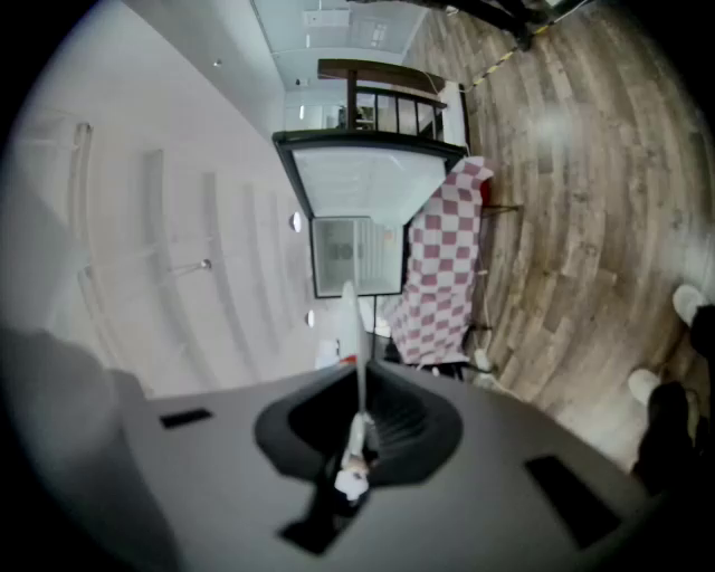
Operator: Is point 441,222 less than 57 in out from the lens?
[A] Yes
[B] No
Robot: [A]
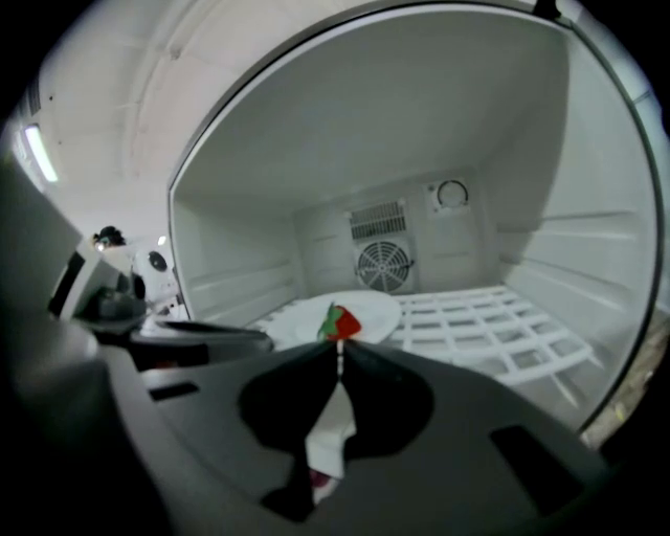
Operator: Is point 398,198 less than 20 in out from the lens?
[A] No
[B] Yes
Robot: [B]
